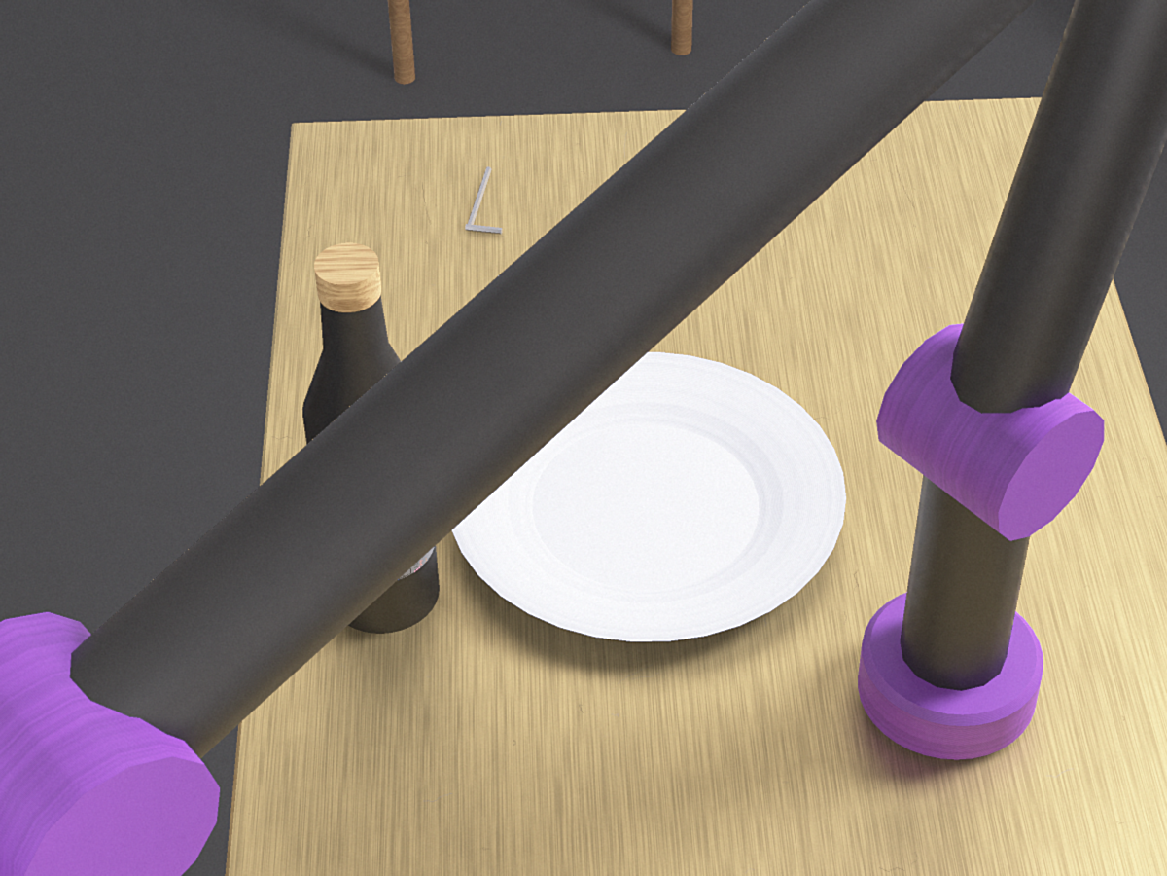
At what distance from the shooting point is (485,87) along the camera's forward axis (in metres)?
2.957

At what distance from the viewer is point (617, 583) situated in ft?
3.885

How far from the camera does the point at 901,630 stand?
1119mm

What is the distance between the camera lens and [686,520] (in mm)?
1216

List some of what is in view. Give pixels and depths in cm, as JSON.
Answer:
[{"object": "plate", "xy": [664, 507], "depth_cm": 122.3}]

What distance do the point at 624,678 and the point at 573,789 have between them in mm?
75

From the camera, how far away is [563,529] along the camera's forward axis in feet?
3.979

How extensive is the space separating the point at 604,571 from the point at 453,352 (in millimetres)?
491

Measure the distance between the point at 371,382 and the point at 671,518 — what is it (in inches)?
9.15

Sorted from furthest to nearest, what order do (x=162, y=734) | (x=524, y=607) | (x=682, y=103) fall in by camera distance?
(x=682, y=103)
(x=524, y=607)
(x=162, y=734)

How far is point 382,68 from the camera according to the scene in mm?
2990

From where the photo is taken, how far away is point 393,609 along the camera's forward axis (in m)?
1.155

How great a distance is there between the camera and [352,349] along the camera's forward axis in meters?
1.042

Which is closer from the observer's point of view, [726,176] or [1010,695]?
[726,176]

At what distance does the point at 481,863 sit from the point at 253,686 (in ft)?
1.294

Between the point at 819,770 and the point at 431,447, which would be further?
the point at 819,770

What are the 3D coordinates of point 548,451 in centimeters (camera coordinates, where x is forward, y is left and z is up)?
(125.3, 2.0, -0.7)

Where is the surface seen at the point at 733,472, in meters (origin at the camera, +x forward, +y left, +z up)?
(1.242, -0.085, -0.019)
